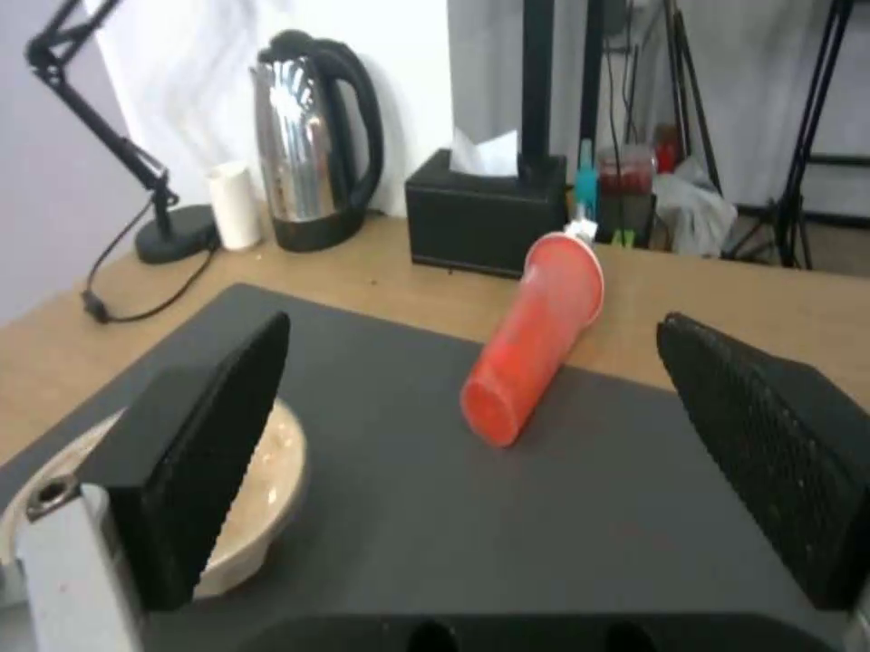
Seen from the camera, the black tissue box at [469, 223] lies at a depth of 0.588 meters.
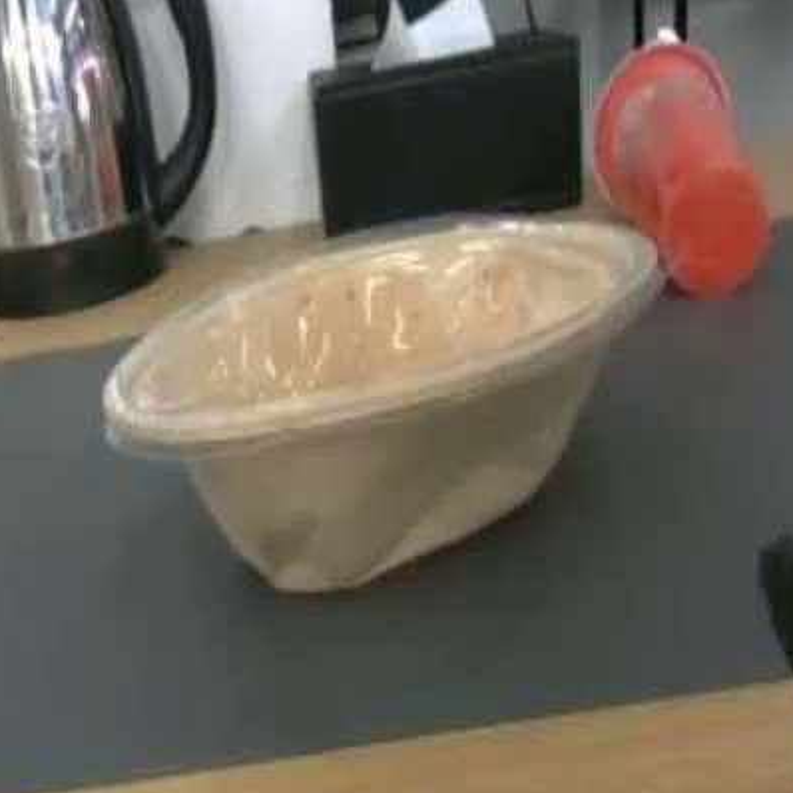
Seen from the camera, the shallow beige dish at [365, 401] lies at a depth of 0.292 meters.
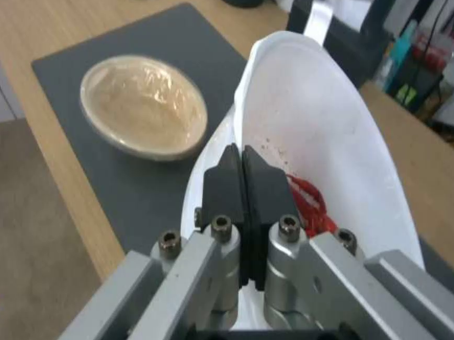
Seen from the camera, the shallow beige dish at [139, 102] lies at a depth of 0.455 meters.
